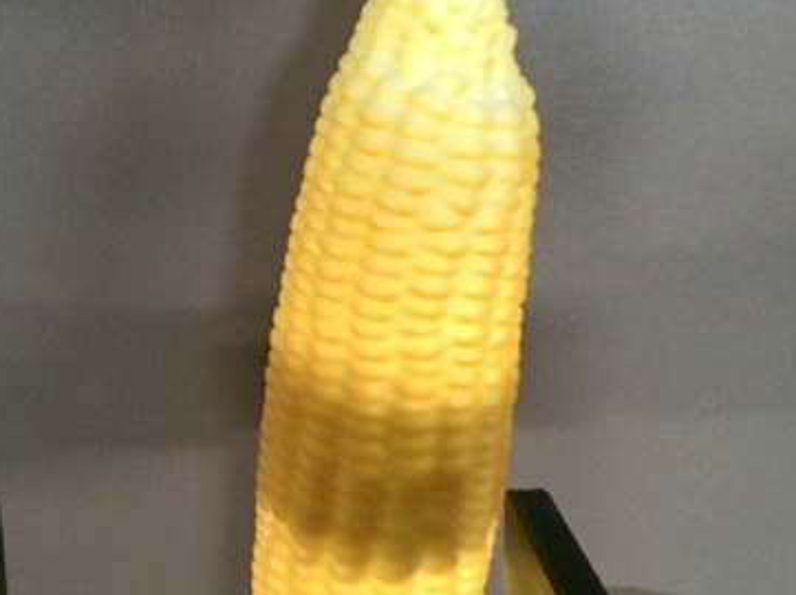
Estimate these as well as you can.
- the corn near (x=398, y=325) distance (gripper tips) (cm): 5.4
